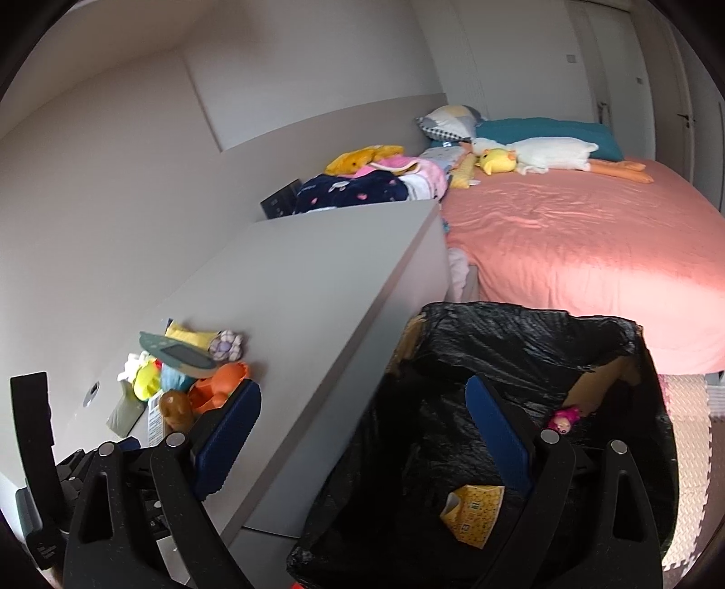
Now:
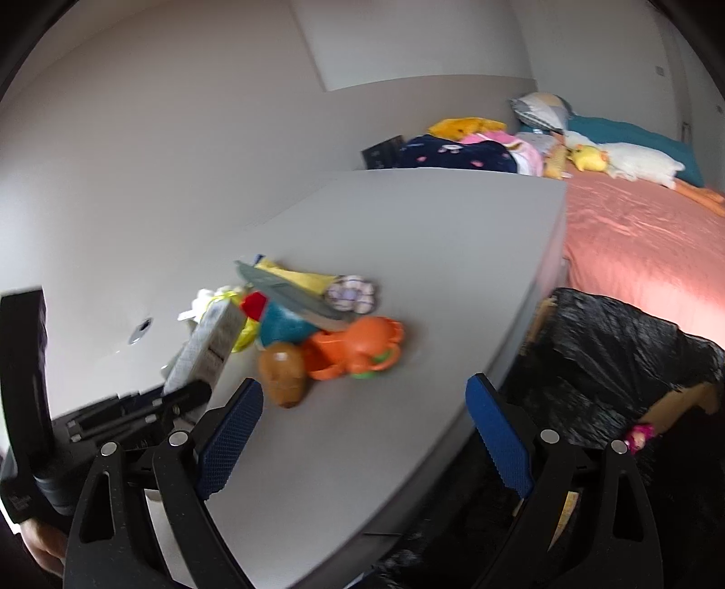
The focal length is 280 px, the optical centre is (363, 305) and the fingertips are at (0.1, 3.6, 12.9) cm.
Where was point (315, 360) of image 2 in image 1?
[198, 400]
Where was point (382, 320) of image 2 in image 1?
[237, 365]
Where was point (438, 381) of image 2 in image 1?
[280, 406]
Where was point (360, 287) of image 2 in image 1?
[232, 339]
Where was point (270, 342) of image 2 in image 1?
[166, 390]
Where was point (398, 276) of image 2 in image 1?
[263, 324]
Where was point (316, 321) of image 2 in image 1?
[191, 373]
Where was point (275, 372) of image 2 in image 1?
[168, 410]
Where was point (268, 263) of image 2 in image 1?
[175, 326]
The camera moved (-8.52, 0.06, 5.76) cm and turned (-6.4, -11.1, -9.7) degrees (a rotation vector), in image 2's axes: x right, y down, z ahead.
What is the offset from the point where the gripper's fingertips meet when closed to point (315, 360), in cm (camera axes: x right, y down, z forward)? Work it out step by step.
Match in image 1: (198, 400)
Lens distortion: too large to triangulate
Depth ≈ 18.7 cm
Right of the camera ≈ -3.3 cm
Down from the camera ≈ 3.8 cm
From the fingertips = (right, down, depth) − fingertips = (-3.3, 3.8, 18.7) − (0.1, 3.6, 12.9) = (-3.4, 0.2, 5.8) cm
Would closing now pinch that exact spot? no
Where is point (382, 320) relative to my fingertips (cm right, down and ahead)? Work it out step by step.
Match in image 1: (237, 365)
Lens distortion: too large to triangulate
Depth ≈ 18.6 cm
Right of the camera = (x − centre x) × depth / focal length = (382 − 363) × 18.6 / 280 = 1.3 cm
Down from the camera = (y − centre y) × depth / focal length = (320 − 305) × 18.6 / 280 = 1.0 cm
From the fingertips = (right, down, depth) − fingertips = (1.3, 1.0, 18.6) − (0.1, 3.6, 12.9) = (1.2, -2.6, 5.7) cm
Would closing now pinch that exact spot? no
